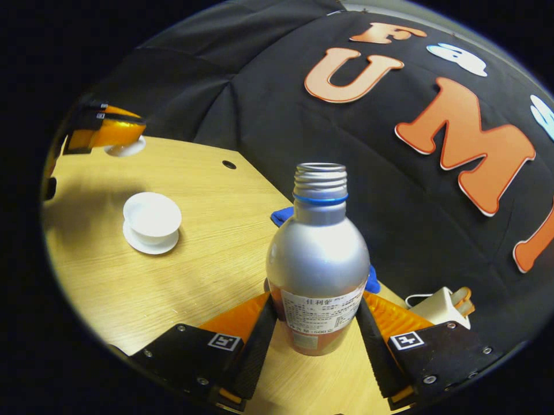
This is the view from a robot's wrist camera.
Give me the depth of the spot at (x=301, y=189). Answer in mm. The spot at (x=301, y=189) has a depth from the camera of 83 millimetres.
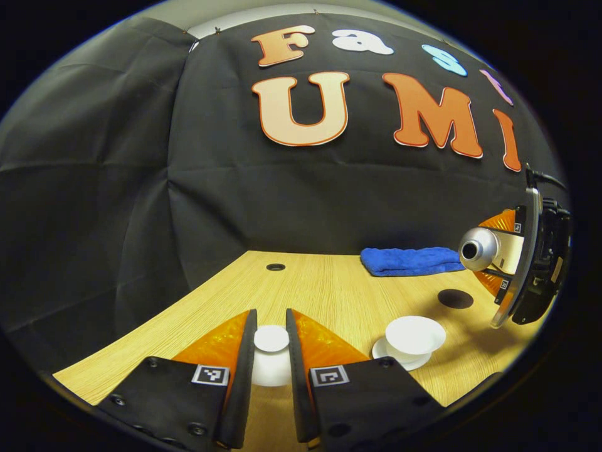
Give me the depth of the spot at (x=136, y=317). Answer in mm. The spot at (x=136, y=317) has a depth from the camera of 366 millimetres.
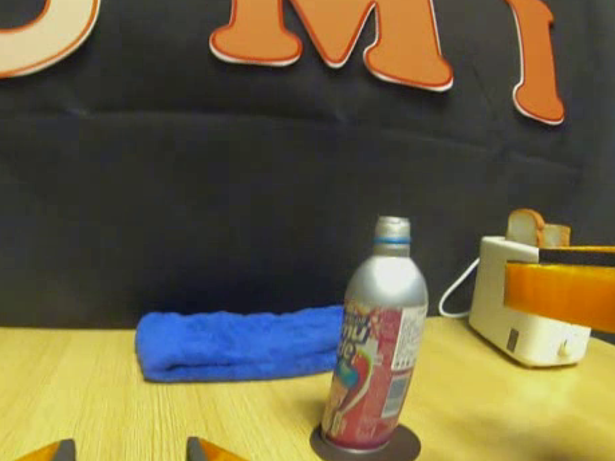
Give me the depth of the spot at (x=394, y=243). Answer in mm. The spot at (x=394, y=243) has a depth from the camera of 298 millimetres.
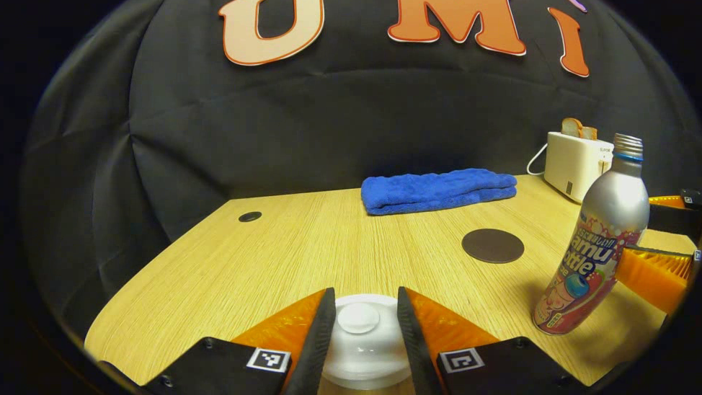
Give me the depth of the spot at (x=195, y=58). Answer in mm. The spot at (x=195, y=58) has a depth from the camera of 419 millimetres.
